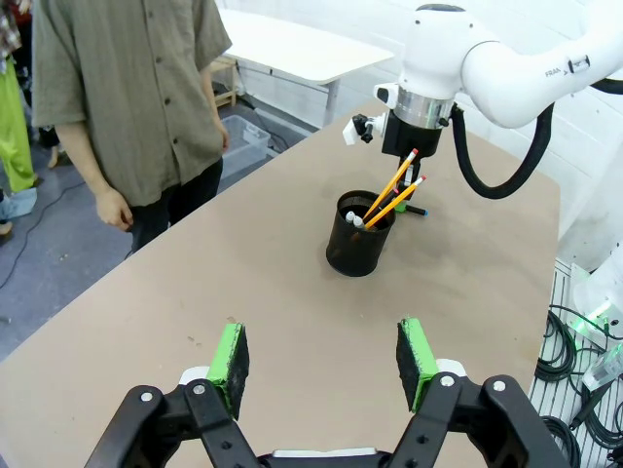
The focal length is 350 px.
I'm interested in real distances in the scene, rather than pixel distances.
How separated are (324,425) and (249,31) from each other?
145.5 cm

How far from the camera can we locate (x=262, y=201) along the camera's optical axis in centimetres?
59.9

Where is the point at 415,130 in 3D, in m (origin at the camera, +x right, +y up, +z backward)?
(0.150, 0.152, -0.474)

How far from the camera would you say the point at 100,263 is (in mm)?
1517

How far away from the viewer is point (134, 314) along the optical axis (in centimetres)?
42.3

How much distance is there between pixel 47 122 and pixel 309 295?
0.587m

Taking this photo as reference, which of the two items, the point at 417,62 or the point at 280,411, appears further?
the point at 417,62

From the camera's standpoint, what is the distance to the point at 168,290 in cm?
45.7

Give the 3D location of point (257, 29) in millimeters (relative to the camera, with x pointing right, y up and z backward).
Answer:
(-225, 886, -1329)

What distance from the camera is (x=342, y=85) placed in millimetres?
2123

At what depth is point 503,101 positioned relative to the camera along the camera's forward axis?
35.2 cm

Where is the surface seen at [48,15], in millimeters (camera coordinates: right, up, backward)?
(-468, 395, -409)

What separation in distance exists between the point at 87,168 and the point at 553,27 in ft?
6.189

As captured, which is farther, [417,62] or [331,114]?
[331,114]

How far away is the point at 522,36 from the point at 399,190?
1482mm

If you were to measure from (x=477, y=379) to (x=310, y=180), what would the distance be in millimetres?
443

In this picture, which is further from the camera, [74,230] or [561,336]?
[74,230]

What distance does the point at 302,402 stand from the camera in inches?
14.90

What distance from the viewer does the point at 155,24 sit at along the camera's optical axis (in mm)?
556

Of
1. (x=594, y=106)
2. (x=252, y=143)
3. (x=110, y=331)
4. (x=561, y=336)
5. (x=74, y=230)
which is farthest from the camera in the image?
(x=252, y=143)

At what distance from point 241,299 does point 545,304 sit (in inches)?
19.87

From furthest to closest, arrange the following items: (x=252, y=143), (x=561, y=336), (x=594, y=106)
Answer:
(x=252, y=143)
(x=594, y=106)
(x=561, y=336)

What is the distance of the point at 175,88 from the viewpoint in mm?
680
